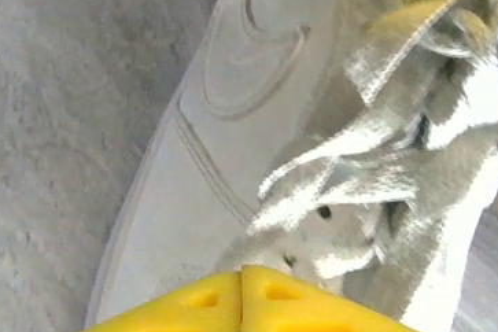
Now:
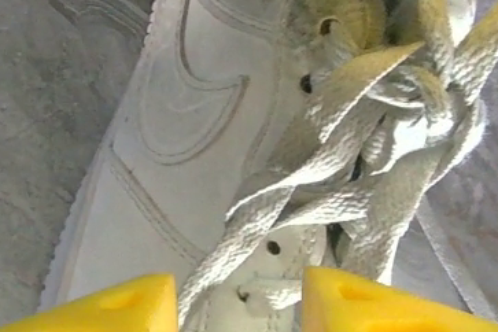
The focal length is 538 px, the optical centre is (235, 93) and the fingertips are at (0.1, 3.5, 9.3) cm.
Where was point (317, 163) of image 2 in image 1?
[361, 129]
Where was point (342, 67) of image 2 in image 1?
[390, 14]
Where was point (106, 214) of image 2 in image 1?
[166, 168]
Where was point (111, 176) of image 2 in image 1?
[174, 131]
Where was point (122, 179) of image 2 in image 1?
[183, 133]
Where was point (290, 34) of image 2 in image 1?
out of view
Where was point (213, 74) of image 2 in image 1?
[275, 25]
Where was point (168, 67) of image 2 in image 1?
[232, 20]
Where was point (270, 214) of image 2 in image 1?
[309, 187]
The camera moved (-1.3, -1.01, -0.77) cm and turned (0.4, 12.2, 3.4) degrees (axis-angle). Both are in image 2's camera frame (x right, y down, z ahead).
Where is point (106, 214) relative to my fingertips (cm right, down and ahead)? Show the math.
Same point in image 1: (166, 168)
Lens distortion: small
Corrected for the turn = (166, 168) rotated by (-0.4, -12.2, -3.4) degrees = (49, 183)
Parallax in x = 49 - 106 = -57 px
Pixels from centre = 49 - 235 = -186 px
Depth = (focal length * move right - pixels from centre * move ahead) / parallax = (538 * (-1.3) - (-186) * (-0.77)) / (-57) = (-699.4 - 143.22) / (-57) = -842.62 / (-57) = 14.8 cm
Right of the camera = (x - centre x) * depth / focal length = (106 - 235) * 14.8 / 538 = -3.5 cm
Down from the camera = (y - centre y) * depth / focal length = (214 - 93) * 14.8 / 538 = 3.3 cm
From the fingertips = (right, down, depth) - fingertips = (-3.5, 3.3, 14.8) - (0.1, 3.5, 9.3) = (-3.6, -0.2, 5.5) cm
If I closed now, would that point be between the fingertips? no
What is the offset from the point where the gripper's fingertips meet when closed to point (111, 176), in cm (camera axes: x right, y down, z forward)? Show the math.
Same point in image 1: (174, 131)
Lens distortion: small
Corrected for the turn = (174, 131) rotated by (-0.4, -12.2, -3.4) degrees = (56, 144)
Parallax in x = 56 - 111 = -55 px
Pixels from centre = 56 - 235 = -179 px
Depth = (focal length * move right - pixels from centre * move ahead) / parallax = (538 * (-1.3) - (-179) * (-0.77)) / (-55) = (-699.4 - 137.83) / (-55) = -837.23 / (-55) = 15.2 cm
Right of the camera = (x - centre x) * depth / focal length = (111 - 235) * 15.2 / 538 = -3.5 cm
Down from the camera = (y - centre y) * depth / focal length = (176 - 93) * 15.2 / 538 = 2.3 cm
From the fingertips = (right, down, depth) - fingertips = (-3.5, 2.3, 15.2) - (0.1, 3.5, 9.3) = (-3.6, -1.2, 5.9) cm
If I closed now, would that point be between the fingertips? no
